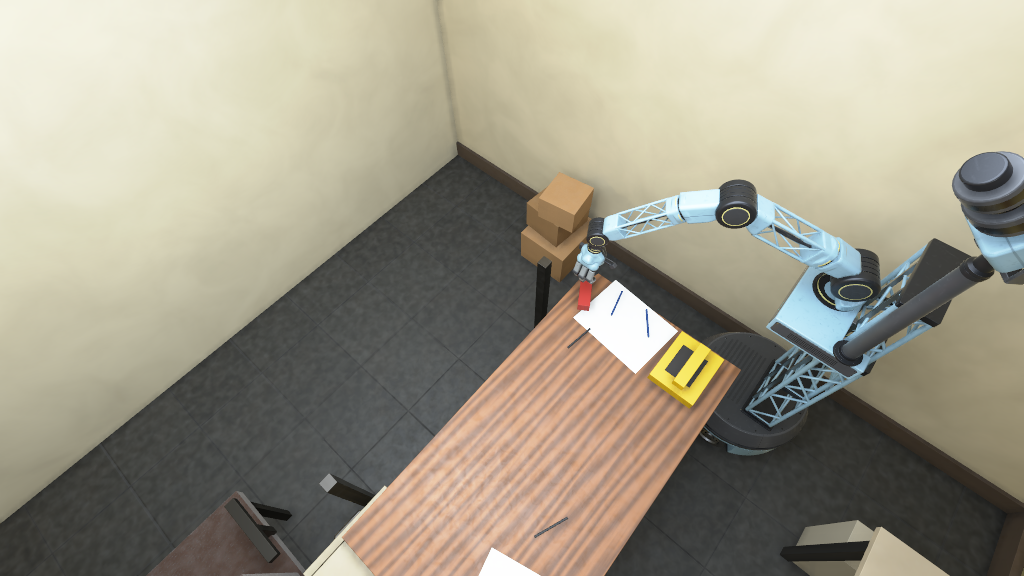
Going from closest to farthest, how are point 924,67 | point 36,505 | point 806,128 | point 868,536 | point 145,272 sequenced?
point 924,67 < point 806,128 < point 868,536 < point 145,272 < point 36,505

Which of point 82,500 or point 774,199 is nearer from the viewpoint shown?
point 774,199

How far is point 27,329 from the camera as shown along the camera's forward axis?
1.988 metres

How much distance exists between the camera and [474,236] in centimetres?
323.3

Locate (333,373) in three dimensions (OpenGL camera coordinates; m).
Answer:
(-1.022, -0.489, -2.772)

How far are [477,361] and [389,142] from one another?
1.444 m

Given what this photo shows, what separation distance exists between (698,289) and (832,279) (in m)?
1.217

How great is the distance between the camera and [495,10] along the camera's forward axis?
2.396 m

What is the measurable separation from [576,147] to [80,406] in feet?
9.330

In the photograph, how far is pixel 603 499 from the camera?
1692mm

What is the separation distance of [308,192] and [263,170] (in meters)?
0.321

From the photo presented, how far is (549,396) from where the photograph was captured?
1877 millimetres

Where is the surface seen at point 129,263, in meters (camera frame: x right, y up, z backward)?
(-1.705, 0.109, -2.159)

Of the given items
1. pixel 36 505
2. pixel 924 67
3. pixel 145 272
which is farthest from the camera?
pixel 36 505

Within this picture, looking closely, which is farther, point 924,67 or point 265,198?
point 265,198

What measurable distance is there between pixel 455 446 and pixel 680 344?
96.0 cm

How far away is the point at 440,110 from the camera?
10.415 feet

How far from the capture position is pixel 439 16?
8.895 feet

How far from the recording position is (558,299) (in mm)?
2985

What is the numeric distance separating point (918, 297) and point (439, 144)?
9.244 feet

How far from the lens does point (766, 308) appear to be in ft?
8.332

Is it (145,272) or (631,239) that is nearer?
(145,272)

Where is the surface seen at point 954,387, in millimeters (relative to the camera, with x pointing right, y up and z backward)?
(1911, -430, -2091)
